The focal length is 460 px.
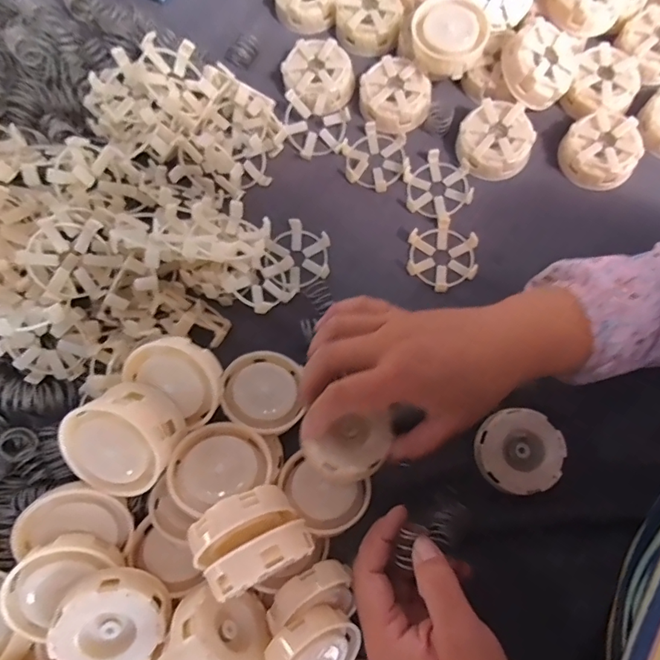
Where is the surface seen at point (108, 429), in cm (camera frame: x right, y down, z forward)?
(-13.8, 6.4, 30.4)

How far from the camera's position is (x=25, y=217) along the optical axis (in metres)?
0.375

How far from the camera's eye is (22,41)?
42.2 cm

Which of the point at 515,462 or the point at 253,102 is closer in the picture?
the point at 515,462

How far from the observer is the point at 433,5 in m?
0.420

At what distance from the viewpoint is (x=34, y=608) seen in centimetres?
30.2

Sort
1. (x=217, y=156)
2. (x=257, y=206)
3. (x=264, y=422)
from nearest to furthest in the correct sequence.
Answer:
(x=264, y=422)
(x=217, y=156)
(x=257, y=206)

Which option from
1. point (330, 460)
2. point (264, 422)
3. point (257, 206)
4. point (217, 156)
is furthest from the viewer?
point (257, 206)

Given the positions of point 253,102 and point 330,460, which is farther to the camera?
point 253,102

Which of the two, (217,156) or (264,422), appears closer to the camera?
(264,422)

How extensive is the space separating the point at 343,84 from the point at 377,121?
47 millimetres

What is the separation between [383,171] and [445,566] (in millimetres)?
340

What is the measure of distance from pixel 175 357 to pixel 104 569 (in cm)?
14.3

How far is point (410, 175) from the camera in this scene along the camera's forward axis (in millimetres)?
430

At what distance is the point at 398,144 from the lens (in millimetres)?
444

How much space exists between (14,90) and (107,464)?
0.328 meters

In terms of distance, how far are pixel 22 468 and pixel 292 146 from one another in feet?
1.161

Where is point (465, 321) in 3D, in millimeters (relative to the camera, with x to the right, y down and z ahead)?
(93, -5, 308)

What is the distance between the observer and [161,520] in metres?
0.334

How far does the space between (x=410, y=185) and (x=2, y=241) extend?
12.93 inches

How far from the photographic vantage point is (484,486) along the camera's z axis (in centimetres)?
35.1

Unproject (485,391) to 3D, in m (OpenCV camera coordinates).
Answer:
(0.102, 0.040, 0.291)

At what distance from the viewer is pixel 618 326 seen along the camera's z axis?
0.280 metres
